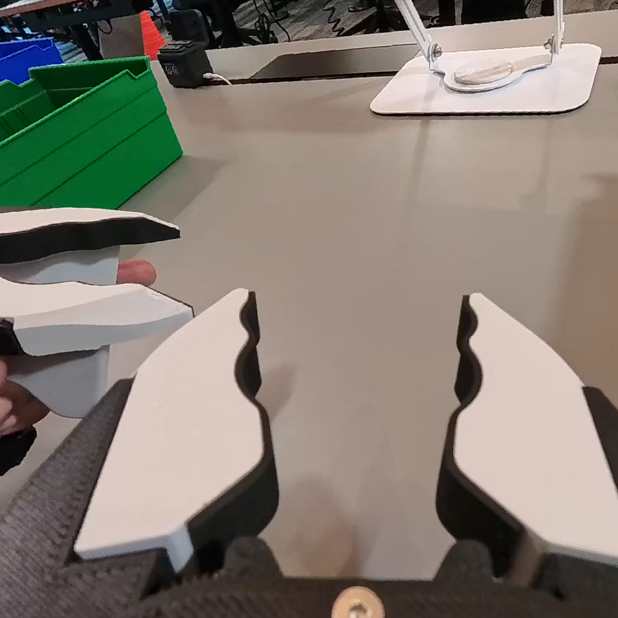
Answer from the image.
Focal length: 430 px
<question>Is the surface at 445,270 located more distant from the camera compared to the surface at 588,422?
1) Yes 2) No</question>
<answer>1) Yes</answer>
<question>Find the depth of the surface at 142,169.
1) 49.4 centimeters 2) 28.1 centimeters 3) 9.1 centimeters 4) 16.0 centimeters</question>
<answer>1) 49.4 centimeters</answer>
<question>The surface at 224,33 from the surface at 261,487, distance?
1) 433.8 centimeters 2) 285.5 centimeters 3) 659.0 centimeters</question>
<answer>2) 285.5 centimeters</answer>
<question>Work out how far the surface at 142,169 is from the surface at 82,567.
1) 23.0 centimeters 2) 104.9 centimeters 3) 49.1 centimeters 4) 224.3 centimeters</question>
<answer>3) 49.1 centimeters</answer>
